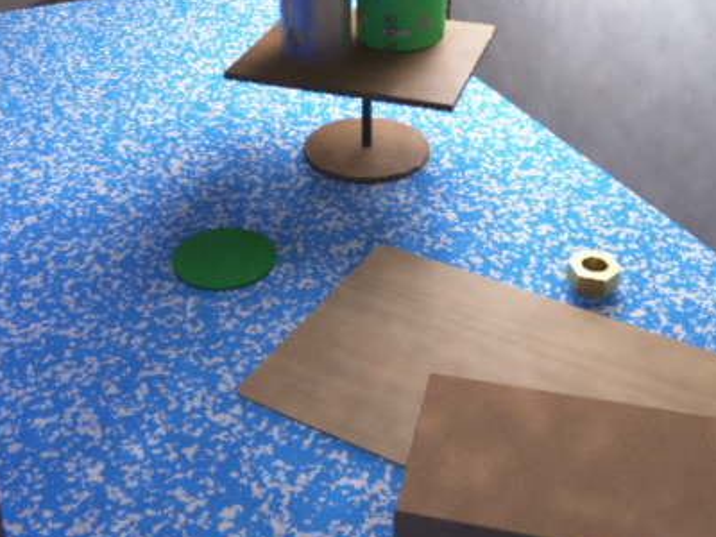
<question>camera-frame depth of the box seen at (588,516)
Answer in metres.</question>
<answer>That's 0.53 meters.</answer>
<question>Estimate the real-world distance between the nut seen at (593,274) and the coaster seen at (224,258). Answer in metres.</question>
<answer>Around 0.32 meters, point to point.</answer>
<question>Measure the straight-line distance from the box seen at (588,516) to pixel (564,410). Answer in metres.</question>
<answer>About 0.08 meters.</answer>
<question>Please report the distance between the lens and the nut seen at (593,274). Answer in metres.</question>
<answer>The camera is 0.80 meters from the nut seen at (593,274).</answer>
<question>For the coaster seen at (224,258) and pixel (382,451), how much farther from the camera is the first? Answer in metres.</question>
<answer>0.18 meters.</answer>
